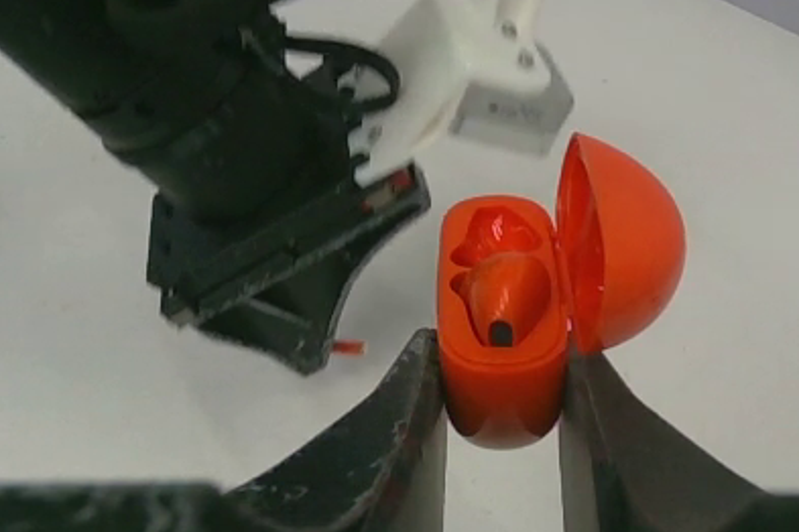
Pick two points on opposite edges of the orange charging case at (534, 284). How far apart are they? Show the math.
Real span ≈ 4.5 cm
Edge pixels: (444, 379), (643, 170)
Apparent span = √((643 − 444)² + (379 − 170)²) = 289 px
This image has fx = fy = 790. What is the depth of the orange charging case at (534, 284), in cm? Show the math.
Distance from the camera = focal length × real span ÷ apparent span = 790 × 4.5 ÷ 289 = 12.3 cm
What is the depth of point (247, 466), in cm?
34.5
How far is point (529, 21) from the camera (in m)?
0.273
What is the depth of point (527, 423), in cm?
12.4
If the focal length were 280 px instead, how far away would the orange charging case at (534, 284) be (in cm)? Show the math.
Distance from the camera = focal length × real span ÷ apparent span = 280 × 4.5 ÷ 289 = 4.4 cm
